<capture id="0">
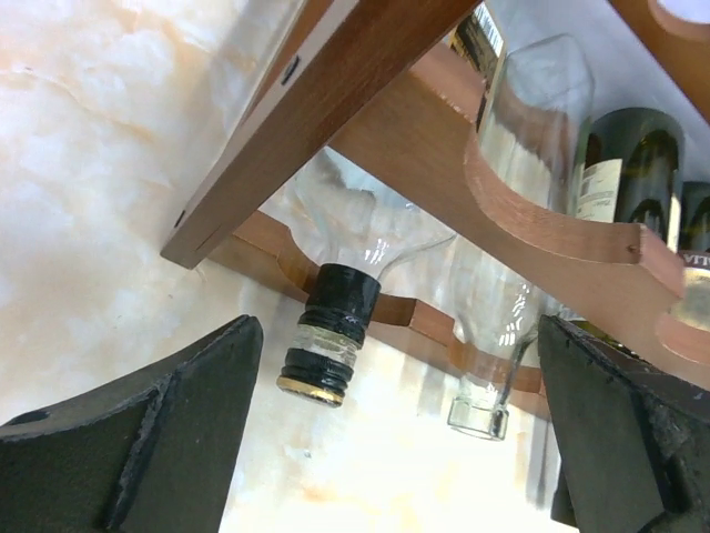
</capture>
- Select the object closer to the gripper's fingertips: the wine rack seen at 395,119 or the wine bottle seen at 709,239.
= wine rack
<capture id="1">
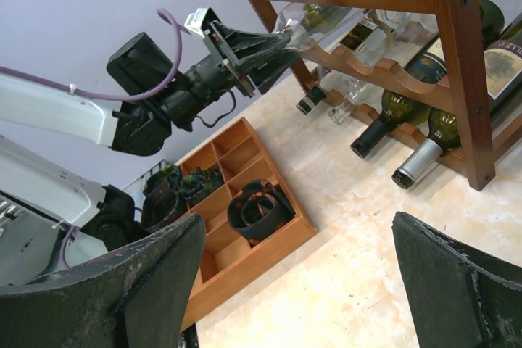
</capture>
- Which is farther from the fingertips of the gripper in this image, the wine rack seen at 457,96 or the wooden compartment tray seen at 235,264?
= wooden compartment tray
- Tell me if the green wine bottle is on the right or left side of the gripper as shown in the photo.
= right
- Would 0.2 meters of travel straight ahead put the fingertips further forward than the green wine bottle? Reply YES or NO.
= NO
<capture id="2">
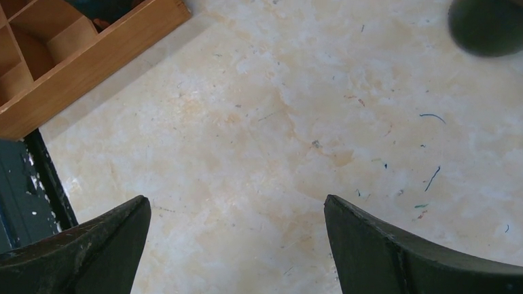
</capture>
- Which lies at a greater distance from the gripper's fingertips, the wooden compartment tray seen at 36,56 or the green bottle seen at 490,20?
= wooden compartment tray
